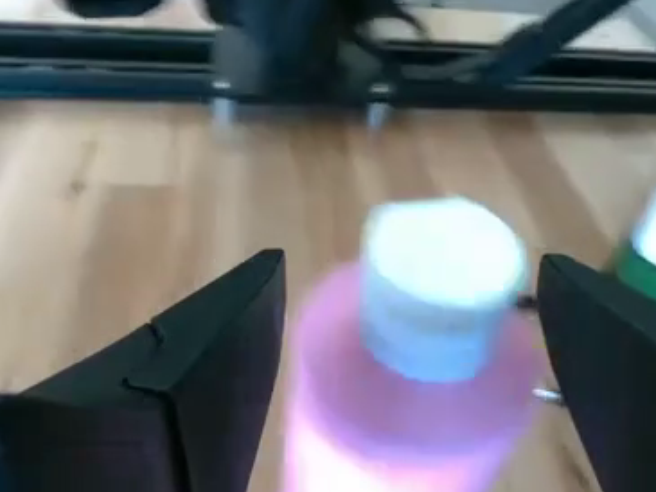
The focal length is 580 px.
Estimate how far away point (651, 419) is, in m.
0.071
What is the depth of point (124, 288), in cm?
28.3
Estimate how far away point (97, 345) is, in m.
0.258
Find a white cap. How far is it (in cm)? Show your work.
Pixel: (441, 277)
Opposite edges: (443, 198), (443, 383)
Apparent span = 383 - 198 = 185 px
Actual span ≈ 3.2 cm
Distance from the camera = focal length * actual span / apparent span = 580 * 3.2 / 185 = 10.0 cm
